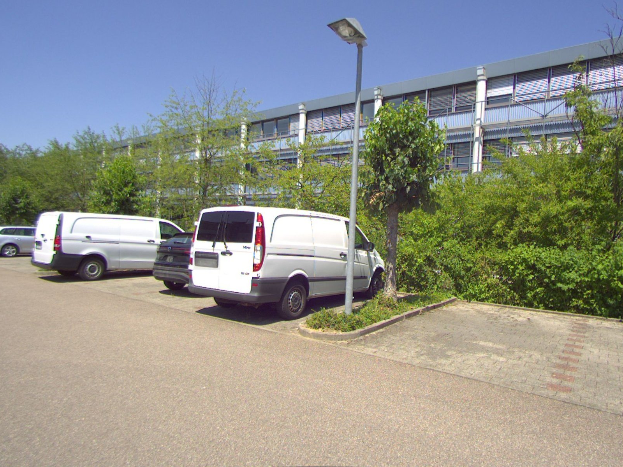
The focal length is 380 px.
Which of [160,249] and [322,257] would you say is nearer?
[322,257]

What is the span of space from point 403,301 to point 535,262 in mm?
3124

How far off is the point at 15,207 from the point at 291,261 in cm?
2047

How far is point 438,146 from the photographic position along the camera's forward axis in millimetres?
6873

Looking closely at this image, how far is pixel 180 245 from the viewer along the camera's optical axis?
28.3 ft

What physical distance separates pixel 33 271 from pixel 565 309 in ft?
47.3

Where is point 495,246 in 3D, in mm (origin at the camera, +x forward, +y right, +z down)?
(9702, 4722, 331)

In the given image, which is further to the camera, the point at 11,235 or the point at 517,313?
the point at 11,235

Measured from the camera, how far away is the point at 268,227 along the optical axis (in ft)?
20.4

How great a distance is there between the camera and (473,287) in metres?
9.00

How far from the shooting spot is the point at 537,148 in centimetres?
886

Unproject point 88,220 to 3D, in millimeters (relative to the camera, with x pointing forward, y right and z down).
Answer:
(11047, -6343, -369)

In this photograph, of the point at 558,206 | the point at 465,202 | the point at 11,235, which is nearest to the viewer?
the point at 558,206

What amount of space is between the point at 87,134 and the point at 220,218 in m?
29.7

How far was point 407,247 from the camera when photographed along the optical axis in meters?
9.81

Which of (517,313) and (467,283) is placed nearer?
(517,313)

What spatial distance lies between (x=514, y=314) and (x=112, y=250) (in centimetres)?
1071

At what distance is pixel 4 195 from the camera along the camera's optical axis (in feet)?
66.1

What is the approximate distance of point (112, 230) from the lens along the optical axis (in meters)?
11.5

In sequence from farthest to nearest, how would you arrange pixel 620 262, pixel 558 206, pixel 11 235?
1. pixel 11 235
2. pixel 558 206
3. pixel 620 262

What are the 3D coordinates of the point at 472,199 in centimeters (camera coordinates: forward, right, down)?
(999, 424, -86)

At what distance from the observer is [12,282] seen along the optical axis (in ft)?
31.8

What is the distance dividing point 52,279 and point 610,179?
13.7 metres
